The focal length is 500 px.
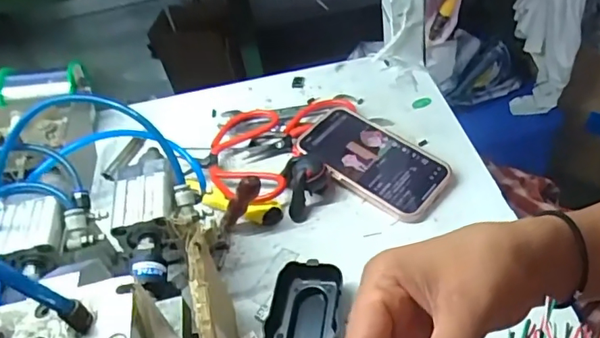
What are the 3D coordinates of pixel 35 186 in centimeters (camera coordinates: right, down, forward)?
(-18.9, 1.3, 39.8)

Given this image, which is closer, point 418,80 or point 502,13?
point 418,80

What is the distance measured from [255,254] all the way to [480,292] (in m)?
0.272

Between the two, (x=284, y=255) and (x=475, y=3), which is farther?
(x=475, y=3)

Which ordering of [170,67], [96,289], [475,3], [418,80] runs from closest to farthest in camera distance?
[96,289]
[418,80]
[475,3]
[170,67]

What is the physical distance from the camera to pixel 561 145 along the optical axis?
110.9 cm

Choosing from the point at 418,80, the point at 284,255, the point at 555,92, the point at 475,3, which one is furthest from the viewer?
the point at 555,92

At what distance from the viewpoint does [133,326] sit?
0.714 ft

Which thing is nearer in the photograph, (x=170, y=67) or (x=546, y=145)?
(x=546, y=145)

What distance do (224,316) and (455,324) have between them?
24.9 cm

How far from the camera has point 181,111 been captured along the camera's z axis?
24.08 inches

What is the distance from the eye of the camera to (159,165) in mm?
396

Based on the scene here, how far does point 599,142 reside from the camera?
110.7cm

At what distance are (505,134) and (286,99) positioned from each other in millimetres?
601

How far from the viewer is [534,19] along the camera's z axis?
912mm

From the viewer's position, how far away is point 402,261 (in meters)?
0.234

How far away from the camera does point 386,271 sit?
23.0cm

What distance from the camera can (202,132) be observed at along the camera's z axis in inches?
23.96

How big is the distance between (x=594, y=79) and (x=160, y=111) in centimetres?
93.7

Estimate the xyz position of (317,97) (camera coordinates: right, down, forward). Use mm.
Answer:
(22, -86, 604)

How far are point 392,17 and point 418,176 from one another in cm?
20.3

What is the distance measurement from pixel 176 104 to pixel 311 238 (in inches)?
10.22

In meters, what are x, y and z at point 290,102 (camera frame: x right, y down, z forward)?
(-0.009, -0.081, 0.614)
